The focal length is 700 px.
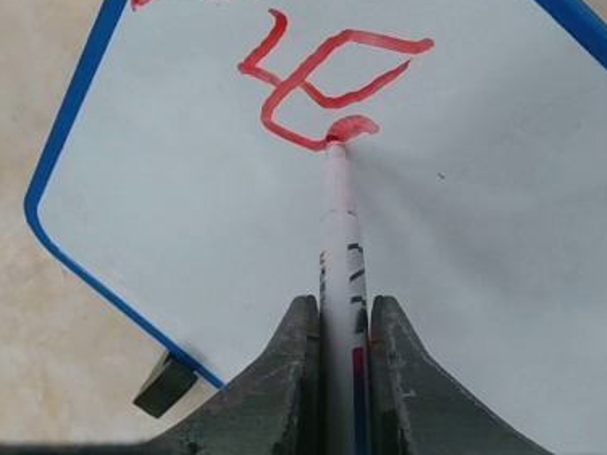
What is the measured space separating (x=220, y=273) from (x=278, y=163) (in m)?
0.06

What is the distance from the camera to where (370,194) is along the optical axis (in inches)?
7.65

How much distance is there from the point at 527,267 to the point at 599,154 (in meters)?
0.04

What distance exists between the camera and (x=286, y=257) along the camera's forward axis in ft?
0.74

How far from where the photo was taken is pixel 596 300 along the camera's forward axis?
188 mm

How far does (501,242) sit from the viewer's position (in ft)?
0.62

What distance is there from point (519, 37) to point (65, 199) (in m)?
0.18

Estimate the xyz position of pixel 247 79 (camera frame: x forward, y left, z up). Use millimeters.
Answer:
(190, 15, 40)

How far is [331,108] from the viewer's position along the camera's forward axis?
0.18 m

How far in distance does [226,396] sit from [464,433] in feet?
0.10

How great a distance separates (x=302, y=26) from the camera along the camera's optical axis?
172 millimetres

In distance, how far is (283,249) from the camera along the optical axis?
223 mm

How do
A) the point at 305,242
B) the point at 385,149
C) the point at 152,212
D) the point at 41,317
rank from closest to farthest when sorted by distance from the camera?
1. the point at 385,149
2. the point at 305,242
3. the point at 152,212
4. the point at 41,317

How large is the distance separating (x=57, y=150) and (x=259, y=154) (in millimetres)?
84

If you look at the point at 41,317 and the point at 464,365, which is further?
the point at 41,317

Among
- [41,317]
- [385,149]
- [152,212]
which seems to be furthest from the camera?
[41,317]

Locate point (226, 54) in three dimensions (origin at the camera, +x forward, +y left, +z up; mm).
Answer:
(188, 20, 46)

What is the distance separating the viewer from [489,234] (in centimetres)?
18.9

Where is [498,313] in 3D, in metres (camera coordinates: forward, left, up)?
(0.204, -0.058, -0.026)

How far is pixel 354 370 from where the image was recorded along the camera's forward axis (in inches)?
4.08

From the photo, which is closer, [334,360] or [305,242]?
[334,360]

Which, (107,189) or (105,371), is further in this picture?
(105,371)
